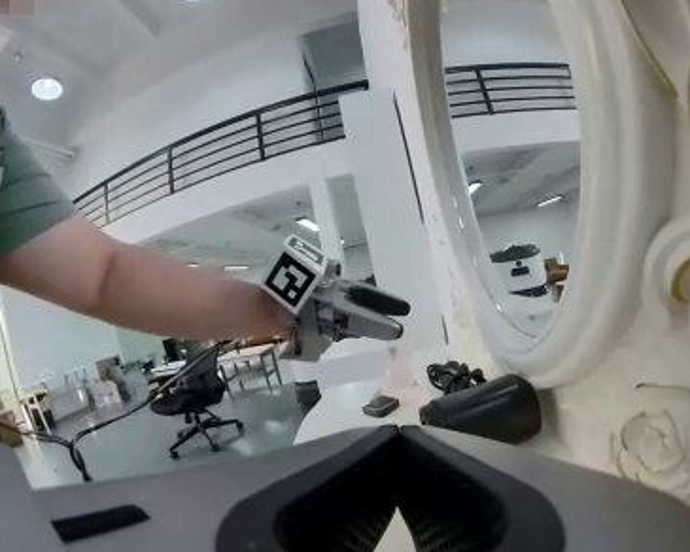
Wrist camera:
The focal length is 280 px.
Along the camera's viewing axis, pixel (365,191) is 1.21 m out.
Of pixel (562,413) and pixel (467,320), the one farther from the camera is pixel (467,320).
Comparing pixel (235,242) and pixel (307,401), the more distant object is pixel (235,242).
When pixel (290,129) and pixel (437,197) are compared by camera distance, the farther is pixel (290,129).
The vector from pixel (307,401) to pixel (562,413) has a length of 2.65 m.
